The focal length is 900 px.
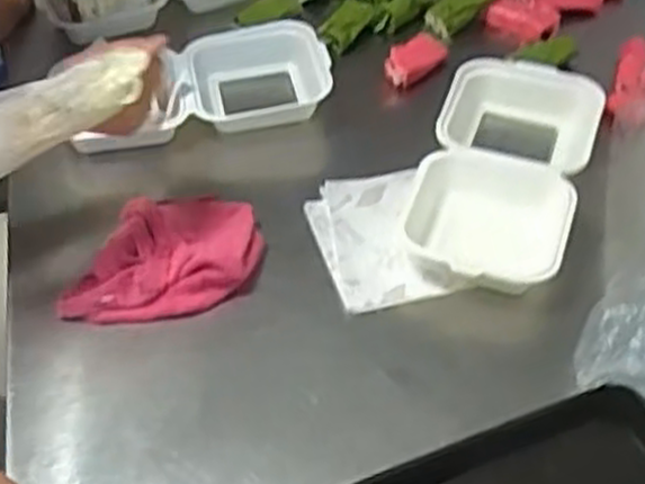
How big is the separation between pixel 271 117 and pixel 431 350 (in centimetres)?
28.0

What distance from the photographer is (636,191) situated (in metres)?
0.786

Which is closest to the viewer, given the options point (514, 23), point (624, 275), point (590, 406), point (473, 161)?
point (590, 406)

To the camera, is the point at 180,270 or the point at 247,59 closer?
the point at 180,270

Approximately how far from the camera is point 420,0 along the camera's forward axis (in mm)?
1020

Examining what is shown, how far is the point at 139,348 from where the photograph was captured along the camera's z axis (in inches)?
29.40

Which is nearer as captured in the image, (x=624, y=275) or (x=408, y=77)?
(x=624, y=275)

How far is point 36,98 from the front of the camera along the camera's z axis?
24.49 inches

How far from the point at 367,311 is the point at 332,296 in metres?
0.032

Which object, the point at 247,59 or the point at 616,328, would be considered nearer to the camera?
the point at 616,328

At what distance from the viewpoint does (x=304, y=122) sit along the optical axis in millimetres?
905

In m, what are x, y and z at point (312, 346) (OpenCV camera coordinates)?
(-0.010, 0.088, 0.763)

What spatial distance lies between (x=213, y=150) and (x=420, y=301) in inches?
10.04

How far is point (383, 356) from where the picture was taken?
29.96 inches

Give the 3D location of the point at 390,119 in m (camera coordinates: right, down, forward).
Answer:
(0.068, -0.126, 0.937)

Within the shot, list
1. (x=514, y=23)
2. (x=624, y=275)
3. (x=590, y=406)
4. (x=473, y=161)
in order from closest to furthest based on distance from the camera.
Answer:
1. (x=590, y=406)
2. (x=624, y=275)
3. (x=473, y=161)
4. (x=514, y=23)

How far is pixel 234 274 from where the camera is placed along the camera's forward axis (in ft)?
2.558

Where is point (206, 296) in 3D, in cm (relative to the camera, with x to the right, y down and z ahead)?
(-10.0, 4.7, 76.9)

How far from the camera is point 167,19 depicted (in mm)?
1024

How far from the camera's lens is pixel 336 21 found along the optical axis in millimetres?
959

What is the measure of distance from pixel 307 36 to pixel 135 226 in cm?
28.0

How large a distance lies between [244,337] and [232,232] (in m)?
0.093

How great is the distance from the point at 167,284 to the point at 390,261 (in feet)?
0.637
